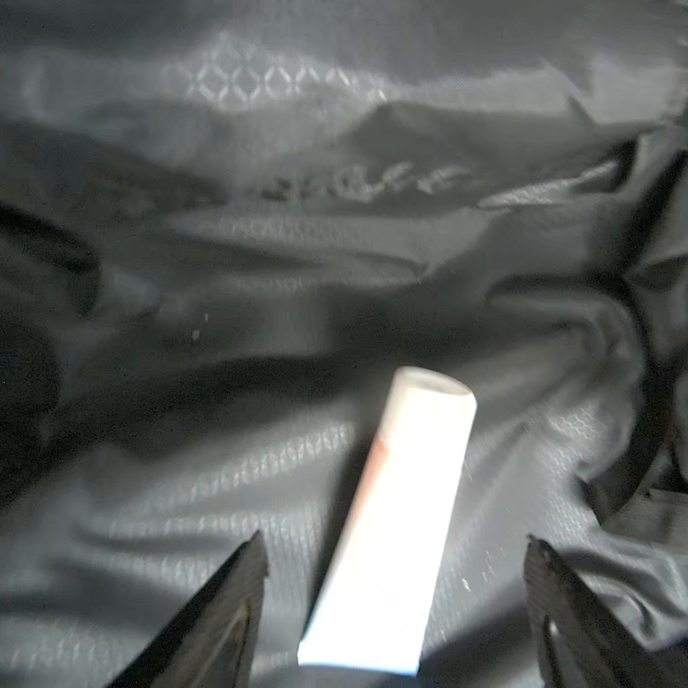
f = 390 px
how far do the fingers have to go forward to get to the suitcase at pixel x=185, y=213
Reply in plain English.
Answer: The gripper's remaining advance to be level with the suitcase at pixel x=185, y=213 is 6.8 centimetres.
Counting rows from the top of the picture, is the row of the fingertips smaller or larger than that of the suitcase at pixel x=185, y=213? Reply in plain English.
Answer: The row number is larger for the fingertips.
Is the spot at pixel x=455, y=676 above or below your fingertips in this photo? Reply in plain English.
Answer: The spot at pixel x=455, y=676 appears below the fingertips in the photo.
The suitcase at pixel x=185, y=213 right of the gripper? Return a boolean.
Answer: false
